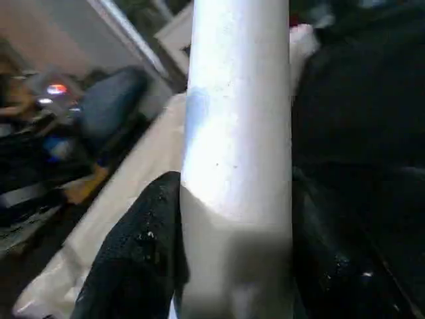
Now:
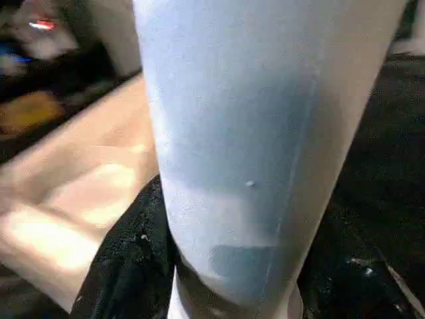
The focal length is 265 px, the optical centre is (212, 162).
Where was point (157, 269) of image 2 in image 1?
on the gripper
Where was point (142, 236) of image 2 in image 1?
on the gripper
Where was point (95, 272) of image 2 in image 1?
on the gripper
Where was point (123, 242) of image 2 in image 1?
on the gripper
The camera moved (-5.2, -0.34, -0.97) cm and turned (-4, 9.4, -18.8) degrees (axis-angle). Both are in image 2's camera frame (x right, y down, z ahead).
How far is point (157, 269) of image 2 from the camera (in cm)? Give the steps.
In image 1: it moves with the camera, so can't triangulate
Depth by eye ~ 6.8 cm
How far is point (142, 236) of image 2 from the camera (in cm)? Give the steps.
In image 1: it moves with the camera, so can't triangulate
Depth by eye ~ 6.7 cm
